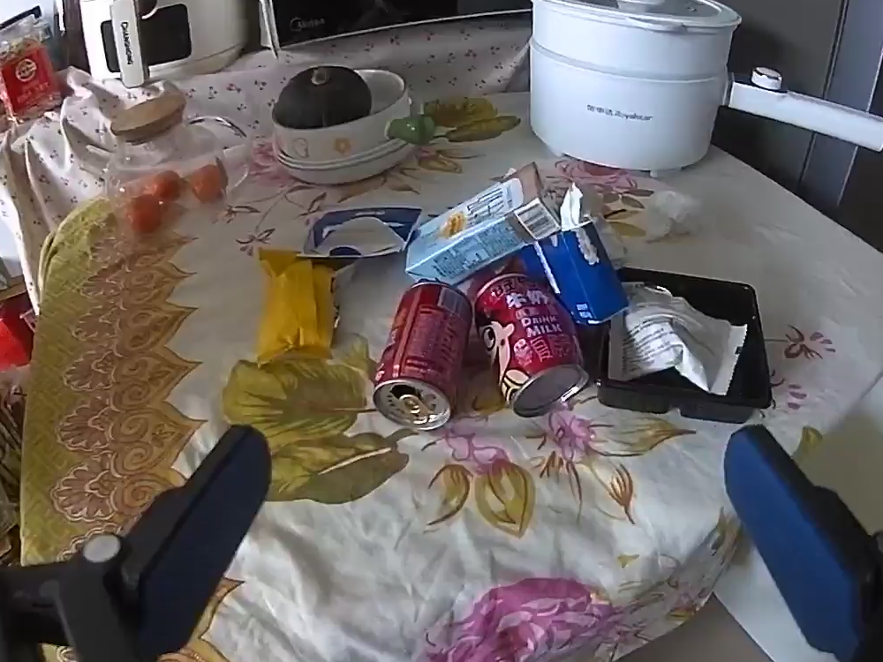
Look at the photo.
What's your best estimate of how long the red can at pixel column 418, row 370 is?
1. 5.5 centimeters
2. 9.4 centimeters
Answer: 2
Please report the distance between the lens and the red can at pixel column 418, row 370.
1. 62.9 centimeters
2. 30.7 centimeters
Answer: 2
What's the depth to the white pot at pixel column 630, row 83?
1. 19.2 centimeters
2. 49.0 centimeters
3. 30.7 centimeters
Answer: 2
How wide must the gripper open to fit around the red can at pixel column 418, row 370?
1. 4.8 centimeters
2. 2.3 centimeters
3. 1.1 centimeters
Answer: 1
